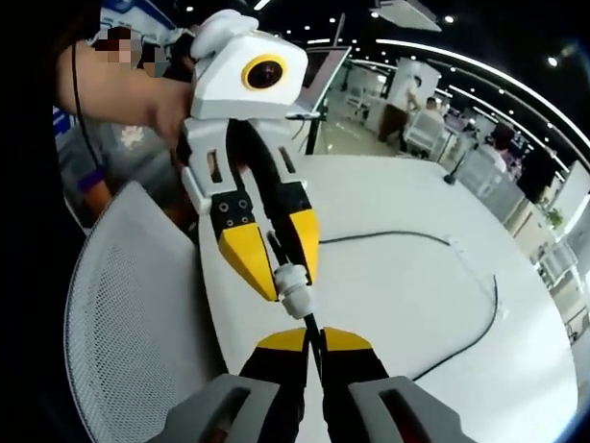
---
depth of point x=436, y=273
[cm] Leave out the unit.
35.7

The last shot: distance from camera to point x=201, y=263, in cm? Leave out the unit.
33.0

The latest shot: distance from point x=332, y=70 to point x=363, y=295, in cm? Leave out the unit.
57.2

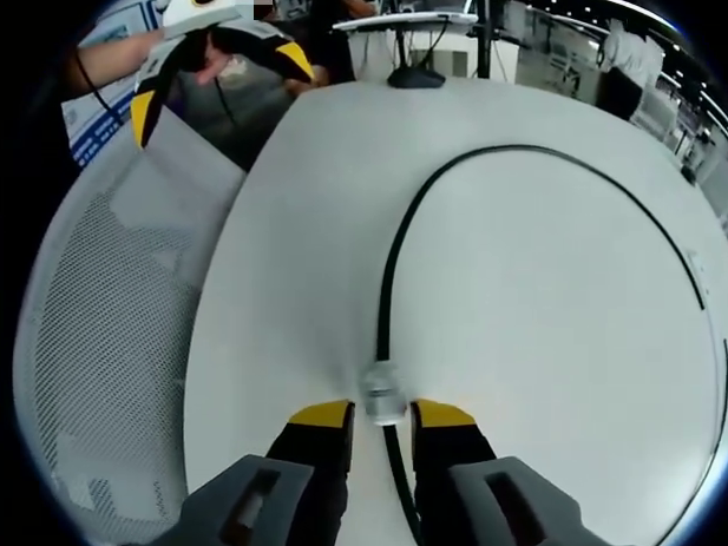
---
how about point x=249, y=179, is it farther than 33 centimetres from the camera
no

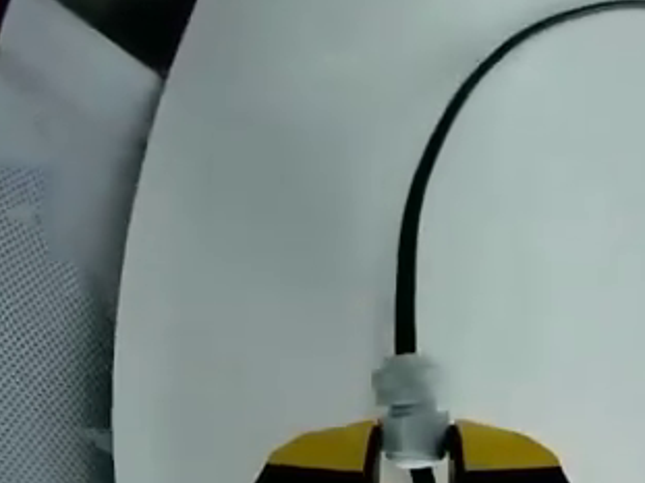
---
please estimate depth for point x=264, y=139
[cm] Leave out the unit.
23.3

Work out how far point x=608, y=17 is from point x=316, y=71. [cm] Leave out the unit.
19.5

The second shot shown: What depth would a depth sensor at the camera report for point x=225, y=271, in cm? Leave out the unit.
19.0

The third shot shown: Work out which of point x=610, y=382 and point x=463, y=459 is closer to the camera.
point x=463, y=459

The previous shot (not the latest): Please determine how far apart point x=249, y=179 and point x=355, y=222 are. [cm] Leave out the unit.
15.8

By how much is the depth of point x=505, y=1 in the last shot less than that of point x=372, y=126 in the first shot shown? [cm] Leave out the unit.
349.8

